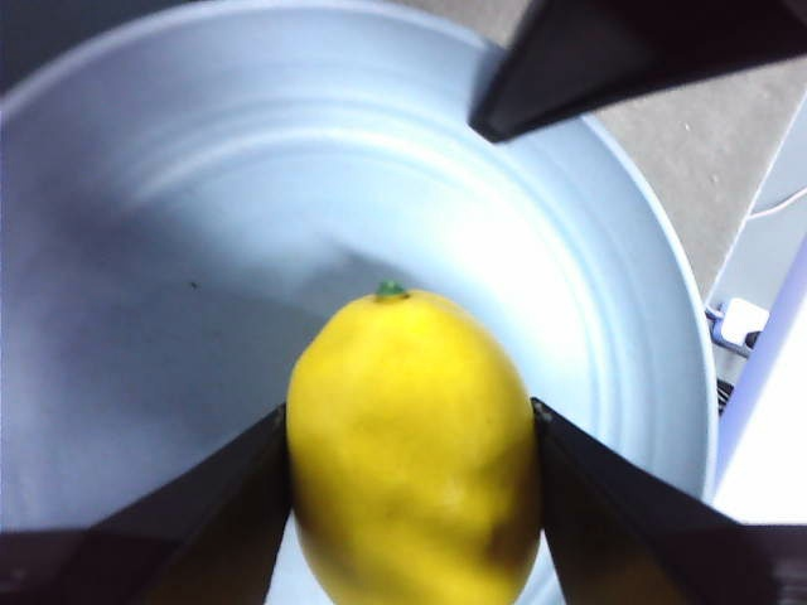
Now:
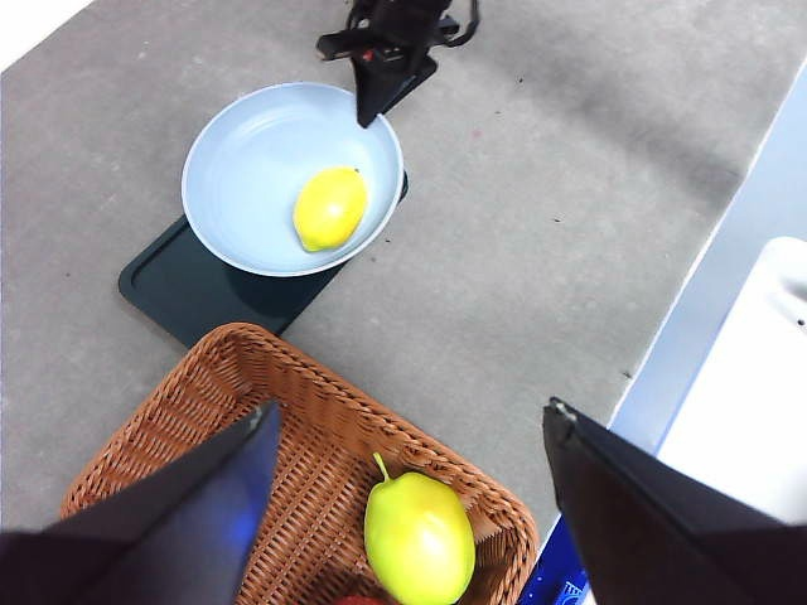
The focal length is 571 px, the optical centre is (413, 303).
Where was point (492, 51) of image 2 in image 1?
out of view
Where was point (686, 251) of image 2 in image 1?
[743, 168]
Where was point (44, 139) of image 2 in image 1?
out of view
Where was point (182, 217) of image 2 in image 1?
out of view
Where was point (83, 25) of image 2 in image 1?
out of view
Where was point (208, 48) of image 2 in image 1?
out of view
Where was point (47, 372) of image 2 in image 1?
out of view
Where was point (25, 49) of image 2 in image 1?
out of view
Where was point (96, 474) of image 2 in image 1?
out of view
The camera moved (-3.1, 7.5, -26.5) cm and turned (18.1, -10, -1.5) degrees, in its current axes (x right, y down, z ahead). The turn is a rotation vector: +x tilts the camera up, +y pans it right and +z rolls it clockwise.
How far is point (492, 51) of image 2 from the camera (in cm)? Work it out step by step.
In image 1: out of view, so can't triangulate
Depth by eye ≈ 67.1 cm
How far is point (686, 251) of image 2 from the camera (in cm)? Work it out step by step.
In image 1: (743, 168)
Lens distortion: small
With the camera's turn undone = (743, 168) rotated by (-18.1, 10, 1.5) degrees = (884, 357)
Disparity in x = 884 - 686 = 198 px
Pixels from centre = 884 - 413 = 471 px
Depth = (focal length * move right - pixels from centre * move ahead) / disparity = (571 * (-3.1) - 471 * (-26.5)) / 198 = (-1770.1 - (-12481.5)) / 198 = 10711.4 / 198 = 54.1 cm
